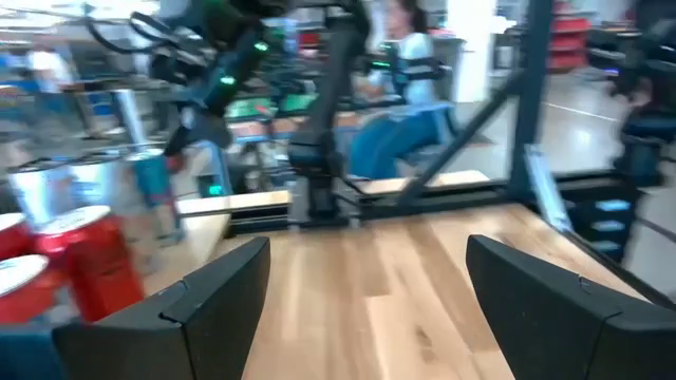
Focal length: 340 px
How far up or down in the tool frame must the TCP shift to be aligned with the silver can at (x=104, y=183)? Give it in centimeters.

down 6.6 cm

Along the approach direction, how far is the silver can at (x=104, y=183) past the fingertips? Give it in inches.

10.6 in

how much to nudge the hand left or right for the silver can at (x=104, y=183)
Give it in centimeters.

left 28.0 cm

